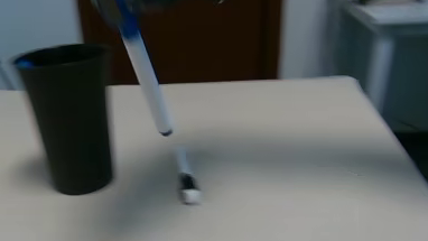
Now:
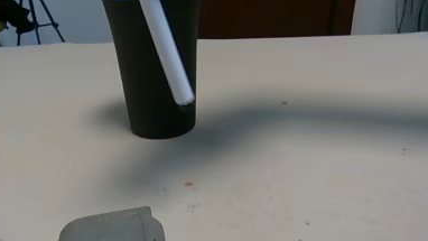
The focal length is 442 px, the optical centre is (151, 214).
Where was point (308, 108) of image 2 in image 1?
[223, 158]
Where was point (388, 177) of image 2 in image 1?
[288, 228]
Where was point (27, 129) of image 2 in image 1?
out of view
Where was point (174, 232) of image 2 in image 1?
out of view
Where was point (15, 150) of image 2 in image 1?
out of view
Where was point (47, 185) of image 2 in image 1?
out of view
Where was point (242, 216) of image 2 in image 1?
out of view
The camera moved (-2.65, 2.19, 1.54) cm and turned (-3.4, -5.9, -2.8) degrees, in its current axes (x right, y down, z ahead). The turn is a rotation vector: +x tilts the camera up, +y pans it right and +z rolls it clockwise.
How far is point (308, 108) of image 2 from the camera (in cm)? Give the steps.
Same point in image 1: (223, 158)
Lens distortion: small
Corrected for the turn = (223, 158) rotated by (3.4, 5.9, 2.8) degrees = (275, 134)
Parallax in x = 275 − 308 = -33 px
Pixels from centre = 275 − 151 = 124 px
Depth = (focal length × move right − pixels from centre × move ahead) / parallax = (442 × (-2.65) − 124 × 1.54) / (-33) = (-1171.3 − 190.96) / (-33) = -1362.26 / (-33) = 41.3 cm
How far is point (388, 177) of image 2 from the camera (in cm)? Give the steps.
Same point in image 1: (288, 228)
Lens distortion: small
Corrected for the turn = (288, 228) rotated by (3.4, 5.9, 2.8) degrees = (339, 210)
Parallax in x = 339 − 388 = -49 px
Pixels from centre = 339 − 151 = 188 px
Depth = (focal length × move right − pixels from centre × move ahead) / parallax = (442 × (-2.65) − 188 × 1.54) / (-49) = (-1171.3 − 289.52) / (-49) = -1460.82 / (-49) = 29.8 cm
